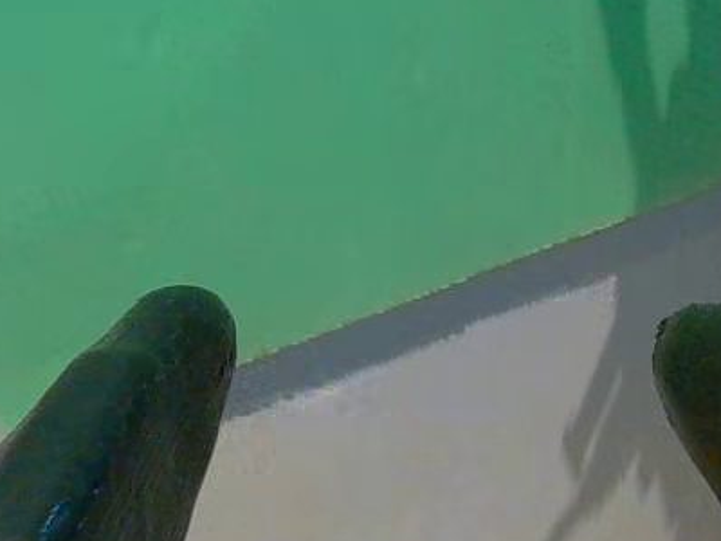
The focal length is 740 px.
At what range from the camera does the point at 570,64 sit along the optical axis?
9.39 inches

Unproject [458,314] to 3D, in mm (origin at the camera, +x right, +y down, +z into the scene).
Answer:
(40, 18, 298)

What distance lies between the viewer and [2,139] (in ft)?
0.615

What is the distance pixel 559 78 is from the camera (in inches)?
9.44

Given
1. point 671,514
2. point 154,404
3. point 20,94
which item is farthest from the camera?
point 671,514

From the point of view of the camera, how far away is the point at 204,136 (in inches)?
8.09

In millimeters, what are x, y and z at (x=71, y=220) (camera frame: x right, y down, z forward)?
(-79, -14, 204)

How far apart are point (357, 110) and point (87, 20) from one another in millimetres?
77

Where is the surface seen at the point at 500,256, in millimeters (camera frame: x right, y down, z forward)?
(53, -5, 275)

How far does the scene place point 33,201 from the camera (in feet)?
0.649

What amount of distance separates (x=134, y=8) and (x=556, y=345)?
9.36 inches

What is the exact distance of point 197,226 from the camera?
219 millimetres

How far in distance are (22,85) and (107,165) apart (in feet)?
0.093

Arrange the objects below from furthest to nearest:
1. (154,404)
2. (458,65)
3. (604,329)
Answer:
(604,329) > (458,65) > (154,404)

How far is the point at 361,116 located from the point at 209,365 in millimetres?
141

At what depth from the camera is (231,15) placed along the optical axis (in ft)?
0.629

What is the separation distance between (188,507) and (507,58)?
18.2cm

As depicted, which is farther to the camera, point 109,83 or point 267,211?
point 267,211

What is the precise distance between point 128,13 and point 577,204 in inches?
6.80

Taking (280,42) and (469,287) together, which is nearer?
(280,42)

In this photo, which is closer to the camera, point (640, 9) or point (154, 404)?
point (154, 404)

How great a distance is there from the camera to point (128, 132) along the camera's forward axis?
19.8 cm

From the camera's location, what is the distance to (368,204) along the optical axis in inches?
9.39
